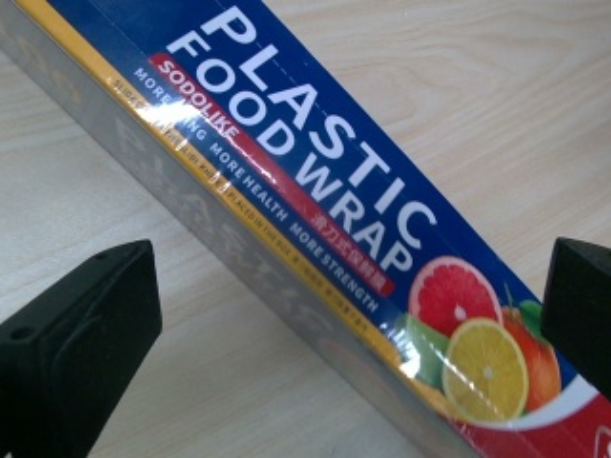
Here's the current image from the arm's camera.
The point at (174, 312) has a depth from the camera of 0.145 meters.
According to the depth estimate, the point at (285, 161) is 0.109 meters from the camera.
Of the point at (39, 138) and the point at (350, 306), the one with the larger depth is the point at (39, 138).
